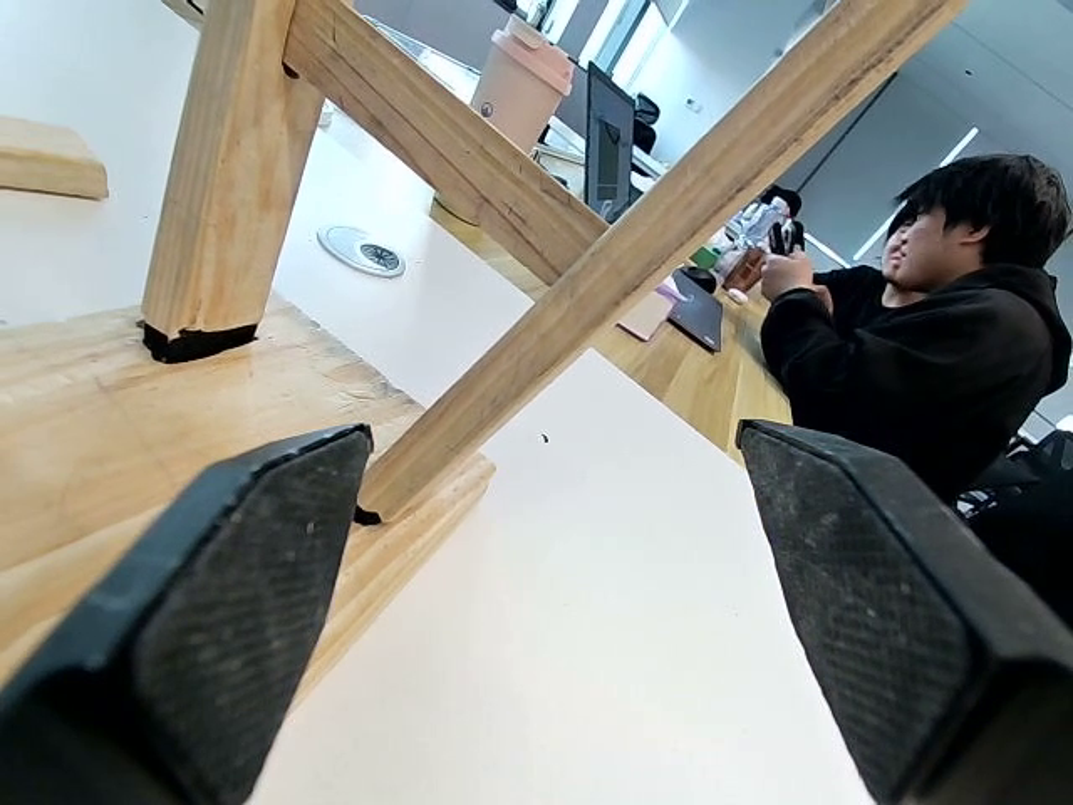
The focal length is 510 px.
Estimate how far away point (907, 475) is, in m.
0.067
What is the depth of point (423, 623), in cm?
18.8
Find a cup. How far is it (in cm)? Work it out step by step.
Position in the image: (520, 77)
Endpoints: (486, 63), (557, 108)
Apparent size = √((557 - 486)² + (108 - 63)²) = 84 px
Physical size ≈ 7.9 cm
Depth = focal length × physical size / apparent size = 510 × 7.9 / 84 = 48.0 cm
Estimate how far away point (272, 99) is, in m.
0.157
